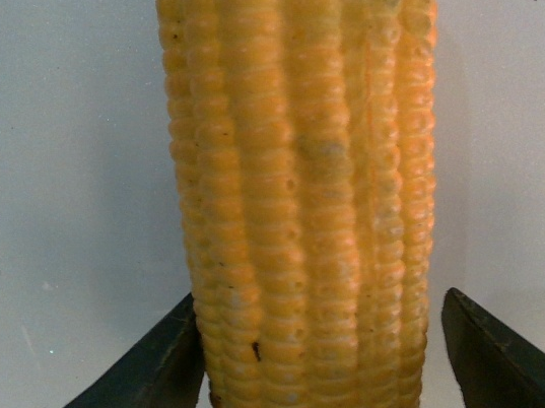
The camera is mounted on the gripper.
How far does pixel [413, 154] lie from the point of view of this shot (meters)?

The distance from the camera to pixel [413, 154] is 0.07 m.

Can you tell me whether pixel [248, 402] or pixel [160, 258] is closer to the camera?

Of pixel [160, 258] and pixel [248, 402], the one nearer the lens is pixel [248, 402].

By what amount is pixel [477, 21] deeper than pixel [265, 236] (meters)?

Subtracting the depth of pixel [265, 236] from that of pixel [477, 21] gives 0.04 m.

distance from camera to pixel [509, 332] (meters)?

The photo places pixel [509, 332] at a depth of 0.08 m.

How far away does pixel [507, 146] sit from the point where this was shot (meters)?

From where the picture was taken, pixel [507, 146] is about 0.10 m away.

